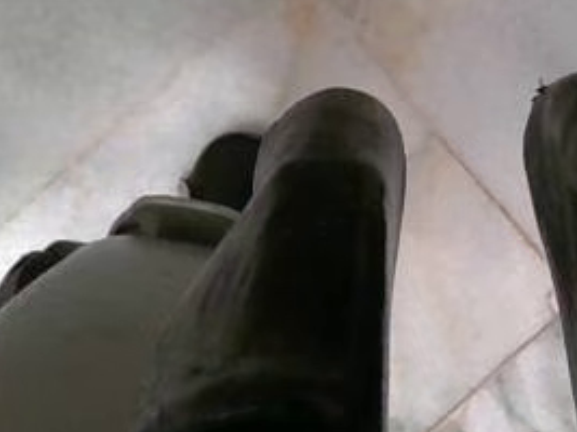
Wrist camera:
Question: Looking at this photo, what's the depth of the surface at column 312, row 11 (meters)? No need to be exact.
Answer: 0.59 meters

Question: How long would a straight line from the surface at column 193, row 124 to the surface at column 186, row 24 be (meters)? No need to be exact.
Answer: 0.07 meters

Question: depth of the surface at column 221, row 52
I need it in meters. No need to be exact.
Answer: 0.59 meters

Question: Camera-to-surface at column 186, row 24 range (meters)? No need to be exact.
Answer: 0.59 meters

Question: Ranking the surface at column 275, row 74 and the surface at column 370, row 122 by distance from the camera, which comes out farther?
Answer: the surface at column 275, row 74

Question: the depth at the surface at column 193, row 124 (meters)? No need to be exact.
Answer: 0.60 meters

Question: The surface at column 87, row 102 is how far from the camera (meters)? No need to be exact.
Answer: 0.60 meters

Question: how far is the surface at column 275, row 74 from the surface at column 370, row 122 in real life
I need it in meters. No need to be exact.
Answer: 0.52 meters

